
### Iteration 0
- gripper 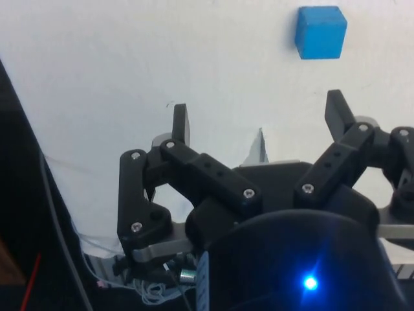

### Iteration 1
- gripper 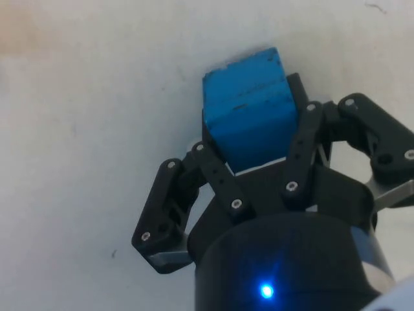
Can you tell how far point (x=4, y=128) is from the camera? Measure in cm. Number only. 31
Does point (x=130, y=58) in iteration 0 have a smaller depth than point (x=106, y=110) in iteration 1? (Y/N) N
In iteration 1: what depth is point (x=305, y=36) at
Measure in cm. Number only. 26
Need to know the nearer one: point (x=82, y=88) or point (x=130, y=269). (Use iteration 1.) point (x=82, y=88)
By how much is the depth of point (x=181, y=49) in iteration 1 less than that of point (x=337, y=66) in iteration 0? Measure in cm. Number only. 31
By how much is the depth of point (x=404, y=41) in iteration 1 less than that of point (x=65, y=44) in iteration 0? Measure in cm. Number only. 28
